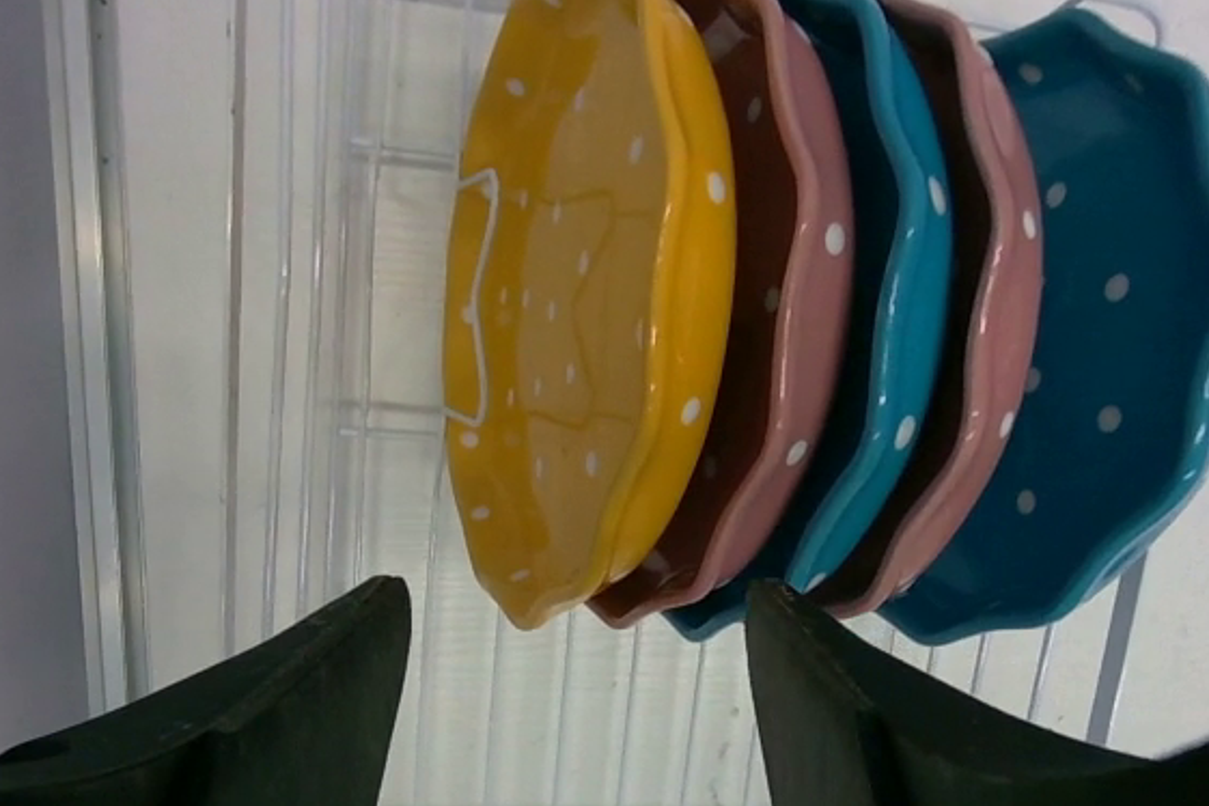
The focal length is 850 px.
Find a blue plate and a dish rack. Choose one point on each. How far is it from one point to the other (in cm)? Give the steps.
Blue plate: at (1149, 231), depth ~ 21.2 cm
Dish rack: at (574, 798), depth ~ 39.6 cm
Offset in the image plane ~ 25.9 cm
Depth offset = 39.6 - 21.2 = 18.4 cm
Straight-line distance = sqrt(offset in the image plane**2 + depth offset**2) = sqrt(25.9**2 + 18.4**2) = 31.8 cm
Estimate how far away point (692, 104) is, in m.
0.173
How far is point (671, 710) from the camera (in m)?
0.395
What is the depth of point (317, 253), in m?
0.334
